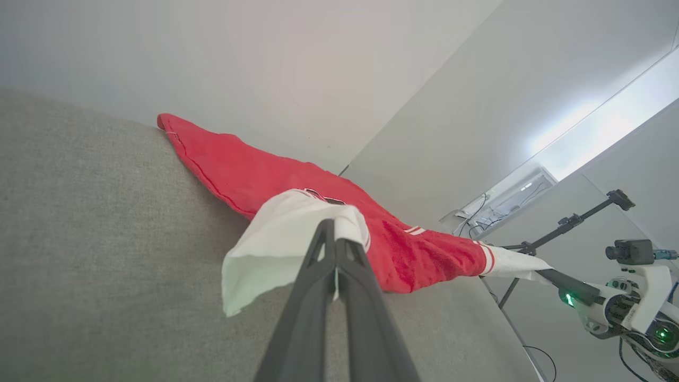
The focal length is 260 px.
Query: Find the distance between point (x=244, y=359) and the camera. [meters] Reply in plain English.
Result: The distance between the lens and point (x=244, y=359) is 0.180 meters.
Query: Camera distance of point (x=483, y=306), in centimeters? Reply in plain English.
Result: Looking through the camera, point (x=483, y=306) is about 50.1 centimeters away.
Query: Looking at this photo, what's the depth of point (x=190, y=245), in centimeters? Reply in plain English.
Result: The depth of point (x=190, y=245) is 21.3 centimeters.
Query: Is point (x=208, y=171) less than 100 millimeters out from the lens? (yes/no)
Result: no
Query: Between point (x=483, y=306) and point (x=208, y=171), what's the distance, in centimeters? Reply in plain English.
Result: The distance separating point (x=483, y=306) and point (x=208, y=171) is roughly 54.2 centimeters.
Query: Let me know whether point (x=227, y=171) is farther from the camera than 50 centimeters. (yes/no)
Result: no
